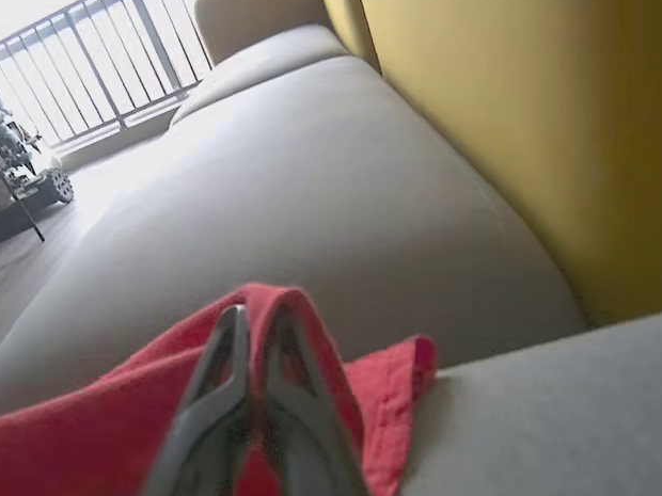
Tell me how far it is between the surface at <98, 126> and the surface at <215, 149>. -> 3.362 m
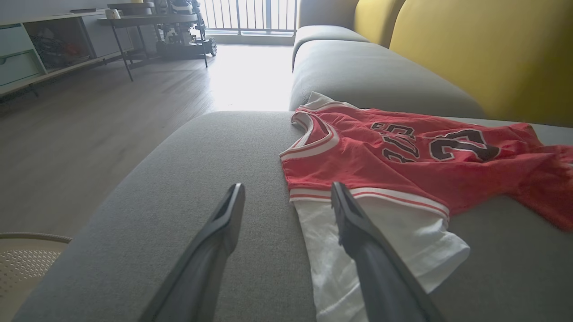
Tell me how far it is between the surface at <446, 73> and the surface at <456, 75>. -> 0.067 m
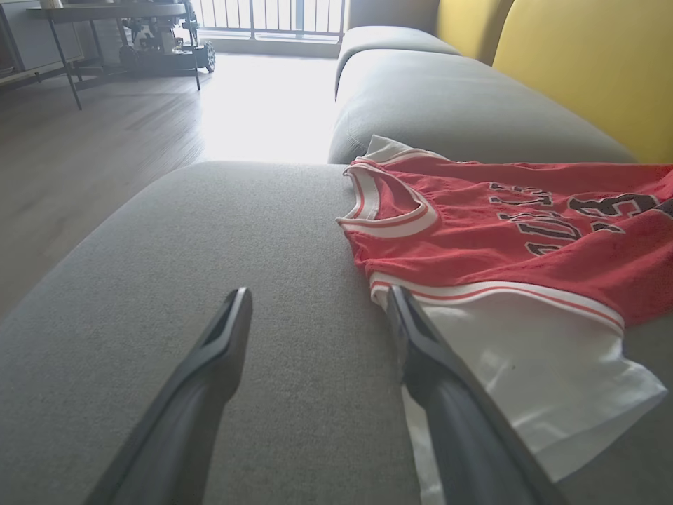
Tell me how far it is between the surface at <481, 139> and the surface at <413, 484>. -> 0.596 m
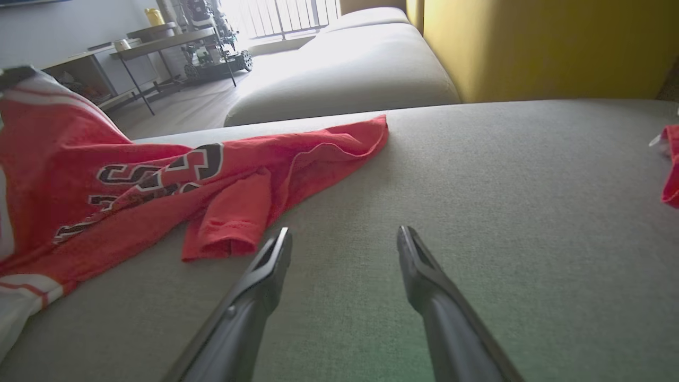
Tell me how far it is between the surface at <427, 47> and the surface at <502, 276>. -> 0.931 m
